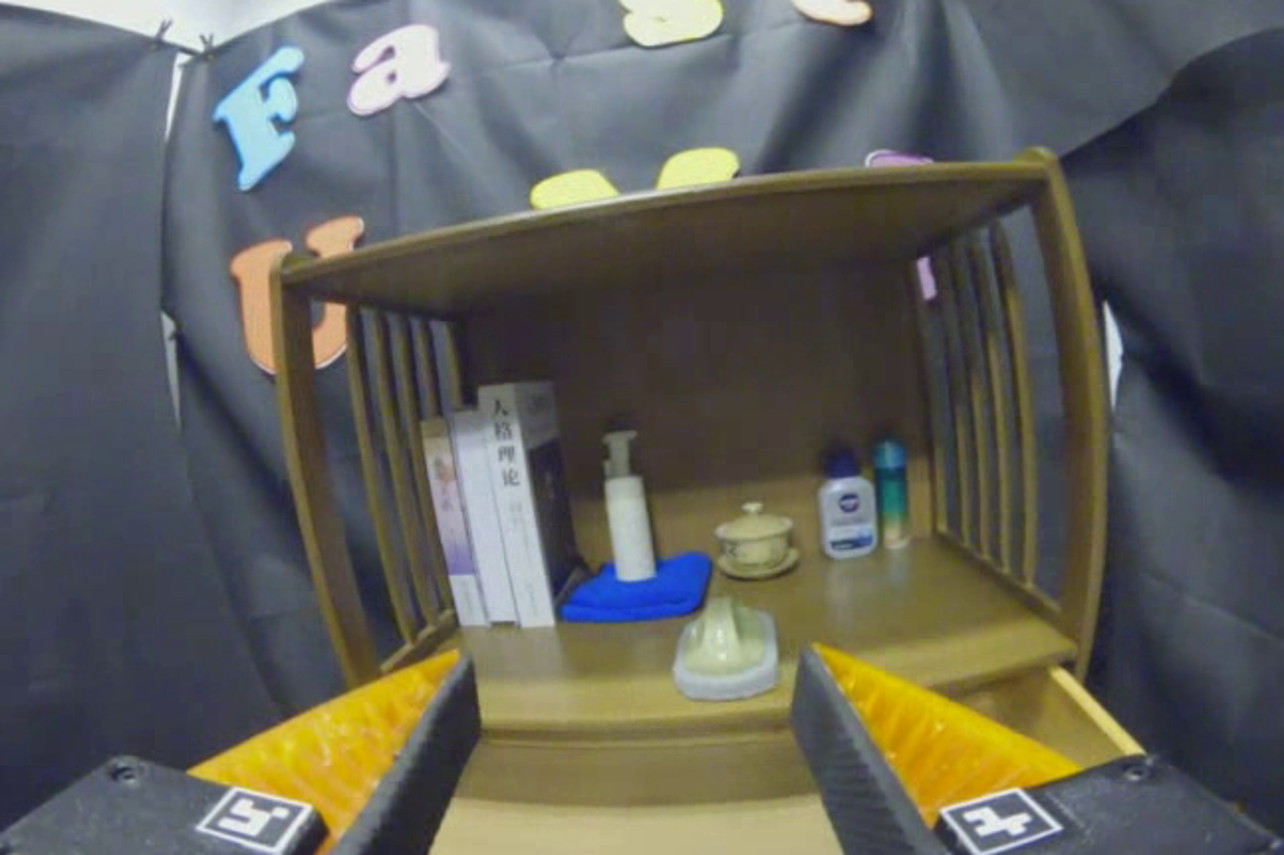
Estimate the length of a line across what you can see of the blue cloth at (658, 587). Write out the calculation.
Physical size ~ 14.4 cm
Opposite edges: (564, 601), (710, 580)
Size in the image = sqrt((710 - 564)**2 + (601 - 580)**2) = 148 px
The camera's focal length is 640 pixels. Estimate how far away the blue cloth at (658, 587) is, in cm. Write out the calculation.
Distance from the camera = focal length * physical size / size in the image = 640 * 14.4 / 148 = 62.3 cm
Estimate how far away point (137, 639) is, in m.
0.795
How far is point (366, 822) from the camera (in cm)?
7.0
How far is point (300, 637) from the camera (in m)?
1.063
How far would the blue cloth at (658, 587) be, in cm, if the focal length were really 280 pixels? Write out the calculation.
Distance from the camera = focal length * physical size / size in the image = 280 * 14.4 / 148 = 27.2 cm
